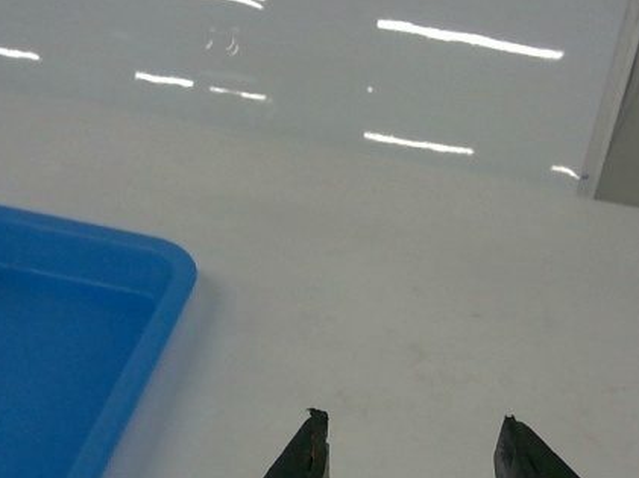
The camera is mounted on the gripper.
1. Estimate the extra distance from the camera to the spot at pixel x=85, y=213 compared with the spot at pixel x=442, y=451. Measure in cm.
~12.9 cm.
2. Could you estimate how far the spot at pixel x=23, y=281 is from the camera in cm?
~38.8 cm.
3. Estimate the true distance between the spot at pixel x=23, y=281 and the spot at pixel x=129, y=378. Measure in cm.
~13.0 cm.
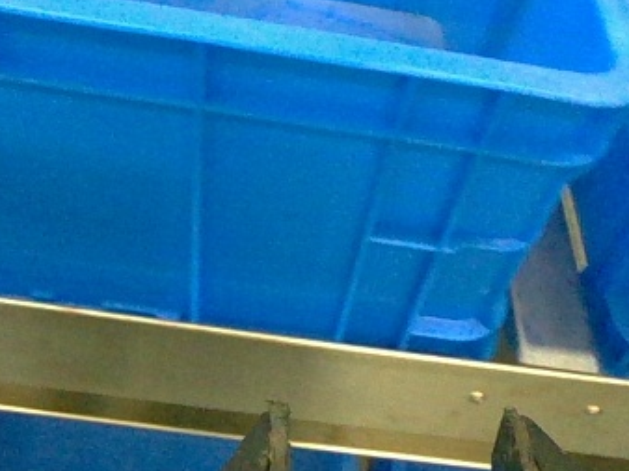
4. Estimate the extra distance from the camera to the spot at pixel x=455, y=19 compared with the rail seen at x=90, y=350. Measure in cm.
~17.6 cm.
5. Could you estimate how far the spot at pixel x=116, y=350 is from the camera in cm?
~33.1 cm.
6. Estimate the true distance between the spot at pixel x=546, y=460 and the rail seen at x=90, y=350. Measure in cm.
~27.9 cm.
